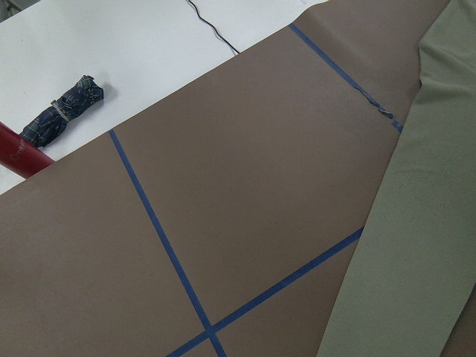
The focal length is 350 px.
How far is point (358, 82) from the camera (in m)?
0.587
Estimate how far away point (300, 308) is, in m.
0.457
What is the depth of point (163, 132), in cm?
61.6
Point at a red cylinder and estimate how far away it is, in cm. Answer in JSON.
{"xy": [20, 156], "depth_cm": 65.4}
